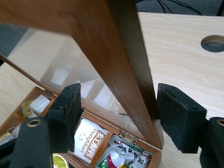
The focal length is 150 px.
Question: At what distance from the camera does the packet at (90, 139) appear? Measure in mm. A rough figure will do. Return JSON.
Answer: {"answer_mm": 220}

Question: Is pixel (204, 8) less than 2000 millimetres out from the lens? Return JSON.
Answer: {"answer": true}

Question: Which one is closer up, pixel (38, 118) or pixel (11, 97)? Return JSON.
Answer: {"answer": "pixel (38, 118)"}

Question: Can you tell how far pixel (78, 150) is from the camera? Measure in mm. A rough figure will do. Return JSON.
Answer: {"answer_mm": 217}

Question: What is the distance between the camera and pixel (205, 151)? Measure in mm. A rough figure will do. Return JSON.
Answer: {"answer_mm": 67}

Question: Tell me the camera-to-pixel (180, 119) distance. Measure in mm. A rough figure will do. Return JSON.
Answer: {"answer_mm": 74}

